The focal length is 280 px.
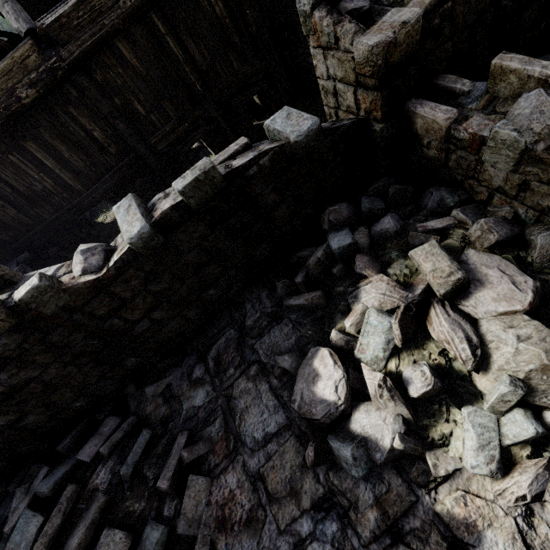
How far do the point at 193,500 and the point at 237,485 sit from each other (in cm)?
61

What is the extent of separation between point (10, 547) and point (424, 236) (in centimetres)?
673

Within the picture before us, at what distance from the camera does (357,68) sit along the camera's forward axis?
347cm

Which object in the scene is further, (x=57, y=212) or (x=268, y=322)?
(x=57, y=212)

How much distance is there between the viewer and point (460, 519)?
269cm

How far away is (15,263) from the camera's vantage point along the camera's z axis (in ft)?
25.7

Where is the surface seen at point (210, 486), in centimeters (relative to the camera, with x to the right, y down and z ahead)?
(-87, 285, 370)

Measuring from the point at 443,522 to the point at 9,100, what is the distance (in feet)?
35.0

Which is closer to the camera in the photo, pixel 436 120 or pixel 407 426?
pixel 407 426

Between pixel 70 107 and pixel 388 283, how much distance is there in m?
8.62

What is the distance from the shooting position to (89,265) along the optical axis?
3.48 meters

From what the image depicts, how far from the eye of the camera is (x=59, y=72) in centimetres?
643

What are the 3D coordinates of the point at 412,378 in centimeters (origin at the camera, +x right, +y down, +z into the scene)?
(148, 112, 296)

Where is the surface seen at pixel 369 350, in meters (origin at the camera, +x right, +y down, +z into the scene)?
(1.17, 0.93, 3.39)

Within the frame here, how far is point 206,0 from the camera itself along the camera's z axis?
7.09m

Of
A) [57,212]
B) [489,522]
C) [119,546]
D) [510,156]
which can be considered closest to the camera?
[489,522]

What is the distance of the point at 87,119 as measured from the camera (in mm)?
7188

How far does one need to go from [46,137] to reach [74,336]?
6230 millimetres

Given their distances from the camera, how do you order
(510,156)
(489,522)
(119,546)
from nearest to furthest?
1. (489,522)
2. (510,156)
3. (119,546)

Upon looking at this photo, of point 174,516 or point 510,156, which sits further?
point 174,516

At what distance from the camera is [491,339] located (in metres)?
2.79

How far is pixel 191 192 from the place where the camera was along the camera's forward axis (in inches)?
128

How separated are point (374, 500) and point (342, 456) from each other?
522 millimetres
